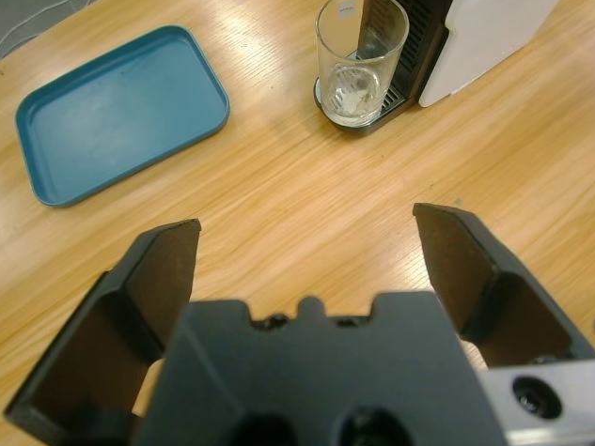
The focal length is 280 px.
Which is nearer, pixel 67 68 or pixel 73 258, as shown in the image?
pixel 73 258

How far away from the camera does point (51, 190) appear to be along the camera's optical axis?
322mm

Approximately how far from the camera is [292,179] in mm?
309

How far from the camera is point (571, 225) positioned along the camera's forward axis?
0.27 meters

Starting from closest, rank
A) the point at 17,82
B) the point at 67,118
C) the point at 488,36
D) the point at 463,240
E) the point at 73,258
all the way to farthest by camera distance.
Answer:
the point at 463,240, the point at 488,36, the point at 73,258, the point at 67,118, the point at 17,82

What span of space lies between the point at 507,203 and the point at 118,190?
41.7 centimetres

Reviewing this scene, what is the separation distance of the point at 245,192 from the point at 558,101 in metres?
0.37

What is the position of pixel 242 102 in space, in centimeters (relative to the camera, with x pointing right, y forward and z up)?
(-6.5, 34.1, 14.1)

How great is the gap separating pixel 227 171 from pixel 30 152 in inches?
9.36

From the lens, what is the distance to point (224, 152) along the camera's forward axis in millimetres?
323

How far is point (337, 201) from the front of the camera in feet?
0.98

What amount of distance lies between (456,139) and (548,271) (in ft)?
0.54

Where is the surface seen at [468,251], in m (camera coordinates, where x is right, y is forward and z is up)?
(0.051, 0.081, -0.008)

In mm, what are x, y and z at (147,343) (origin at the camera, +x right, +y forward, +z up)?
(-44, 80, -35)

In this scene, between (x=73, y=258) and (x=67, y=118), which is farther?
(x=67, y=118)

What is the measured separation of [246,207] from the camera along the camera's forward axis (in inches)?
11.90

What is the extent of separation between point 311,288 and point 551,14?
0.47 metres

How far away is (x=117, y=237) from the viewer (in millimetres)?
302

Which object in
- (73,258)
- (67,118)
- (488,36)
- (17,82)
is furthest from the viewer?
(17,82)

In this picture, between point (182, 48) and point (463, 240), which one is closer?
point (463, 240)

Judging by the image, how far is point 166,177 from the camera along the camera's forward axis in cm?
31.8

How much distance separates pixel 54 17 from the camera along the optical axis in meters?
1.47

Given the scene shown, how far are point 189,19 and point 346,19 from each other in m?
0.24
